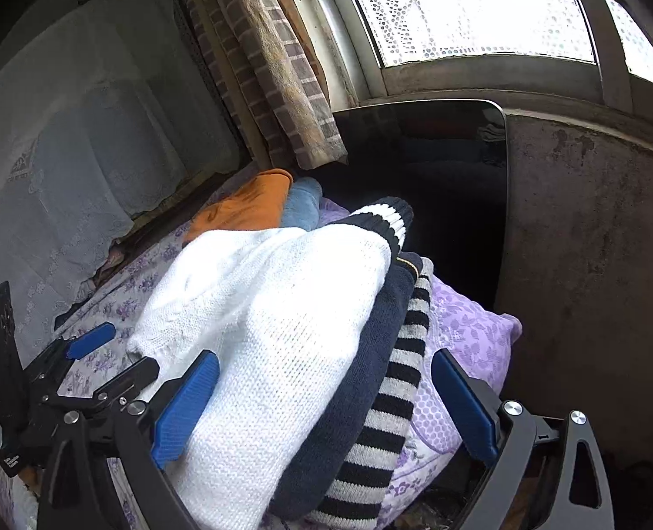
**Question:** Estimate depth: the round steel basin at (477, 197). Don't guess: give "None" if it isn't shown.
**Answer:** None

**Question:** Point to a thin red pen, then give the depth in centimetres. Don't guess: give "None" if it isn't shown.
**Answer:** None

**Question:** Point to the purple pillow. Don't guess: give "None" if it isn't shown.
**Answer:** (468, 329)

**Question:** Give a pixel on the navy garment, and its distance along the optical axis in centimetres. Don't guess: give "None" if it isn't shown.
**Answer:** (367, 372), 16.7 centimeters

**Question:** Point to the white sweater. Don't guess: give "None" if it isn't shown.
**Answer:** (273, 320)

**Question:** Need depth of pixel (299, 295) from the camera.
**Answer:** Roughly 12.4 centimeters.

